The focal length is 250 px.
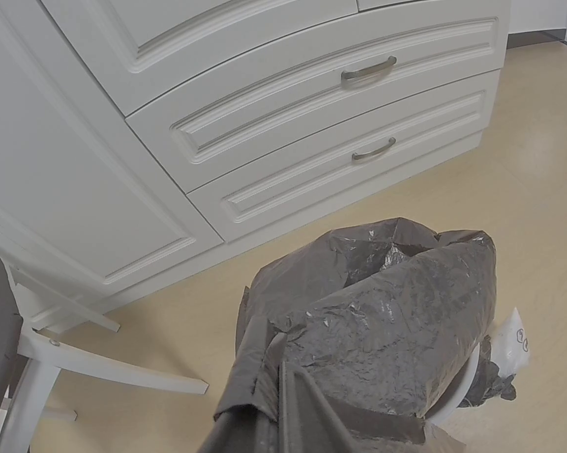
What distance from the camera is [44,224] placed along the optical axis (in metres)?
0.396

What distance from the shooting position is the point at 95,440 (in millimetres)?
458

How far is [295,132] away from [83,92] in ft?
1.155

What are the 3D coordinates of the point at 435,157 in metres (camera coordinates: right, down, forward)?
(0.417, -0.190, 0.628)

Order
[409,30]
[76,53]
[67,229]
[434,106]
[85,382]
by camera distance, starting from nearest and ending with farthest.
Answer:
[76,53]
[409,30]
[67,229]
[434,106]
[85,382]

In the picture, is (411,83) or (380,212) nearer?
(411,83)

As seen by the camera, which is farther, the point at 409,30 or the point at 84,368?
the point at 409,30

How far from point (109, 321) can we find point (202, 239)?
0.412 meters

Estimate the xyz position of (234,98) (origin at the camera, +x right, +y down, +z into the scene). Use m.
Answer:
(-0.075, -0.201, 0.372)

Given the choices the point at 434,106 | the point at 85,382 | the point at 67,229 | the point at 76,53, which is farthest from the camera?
the point at 85,382

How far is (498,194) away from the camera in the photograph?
555 mm

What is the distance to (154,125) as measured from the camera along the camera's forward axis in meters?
0.358

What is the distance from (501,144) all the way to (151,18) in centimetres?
93.4

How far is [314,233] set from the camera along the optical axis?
0.659 m

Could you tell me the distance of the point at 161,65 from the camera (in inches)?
11.82

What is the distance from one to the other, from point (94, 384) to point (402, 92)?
1.089 metres

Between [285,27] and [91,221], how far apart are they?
1.636 feet

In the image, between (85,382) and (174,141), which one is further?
(85,382)

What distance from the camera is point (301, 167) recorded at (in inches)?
20.49

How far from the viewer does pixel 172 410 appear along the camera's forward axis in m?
0.481

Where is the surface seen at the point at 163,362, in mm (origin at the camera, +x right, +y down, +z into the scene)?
(-306, 347, 558)

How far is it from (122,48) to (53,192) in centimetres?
28.7

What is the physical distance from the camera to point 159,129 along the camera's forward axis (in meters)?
0.365
